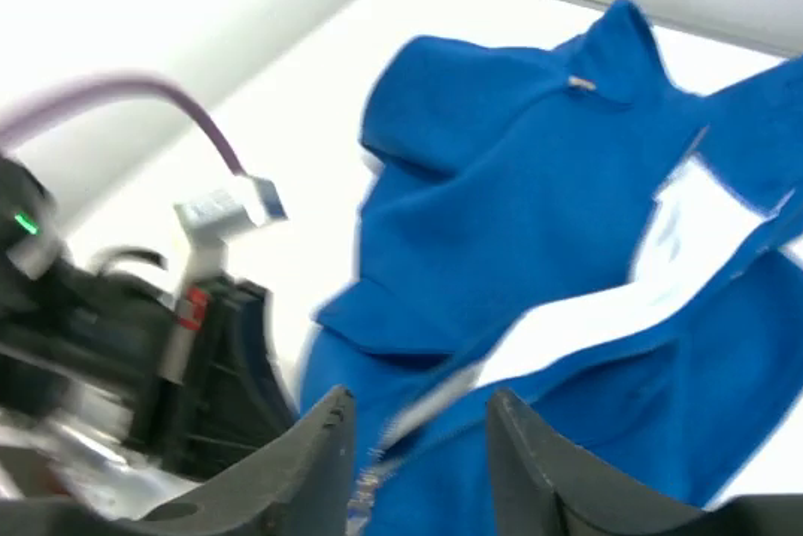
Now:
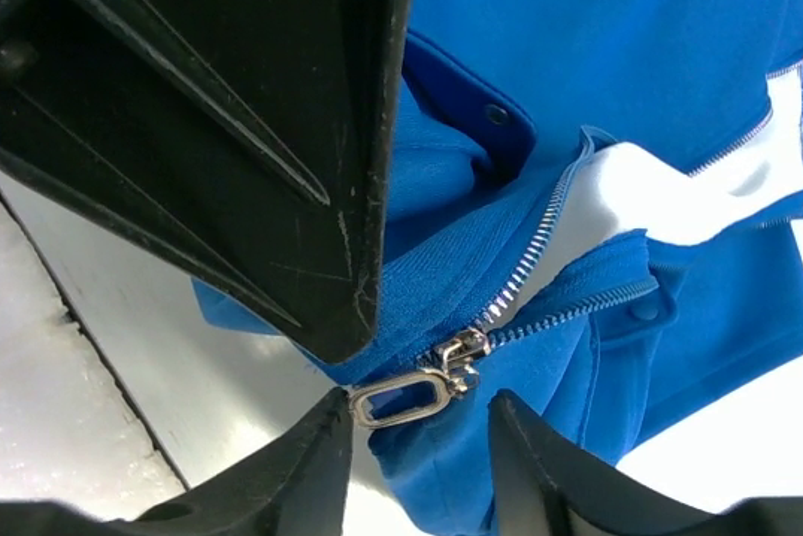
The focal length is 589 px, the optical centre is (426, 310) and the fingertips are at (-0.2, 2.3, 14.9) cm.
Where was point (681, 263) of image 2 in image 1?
[667, 337]
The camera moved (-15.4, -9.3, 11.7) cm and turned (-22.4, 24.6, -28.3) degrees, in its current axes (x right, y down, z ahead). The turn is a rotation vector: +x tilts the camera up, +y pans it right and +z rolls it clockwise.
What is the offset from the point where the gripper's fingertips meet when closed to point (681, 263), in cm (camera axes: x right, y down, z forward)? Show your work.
In image 1: (667, 337)
Lens distortion: small
With the camera's turn undone = (667, 337) rotated by (22.4, -24.6, 28.3) degrees = (429, 160)
Disparity in x = 429 - 681 = -252 px
Pixels from centre = 429 - 426 = 3 px
Depth = (focal length × move right - pixels from centre × move ahead) / disparity = (589 × (-15.4) - 3 × 11.7) / (-252) = (-9070.6 - 35.1) / (-252) = -9105.7 / (-252) = 36.1 cm
Right of the camera = (x - centre x) × depth / focal length = (681 - 426) × 36.1 / 589 = 15.6 cm
Down from the camera = (y - centre y) × depth / focal length = (263 - 310) × 36.1 / 589 = -2.9 cm
Offset = (right, down, depth) - fingertips = (15.6, -2.9, 36.1) - (-0.2, 2.3, 14.9) = (15.8, -5.2, 21.2) cm
Is that point where the fingertips would close? no
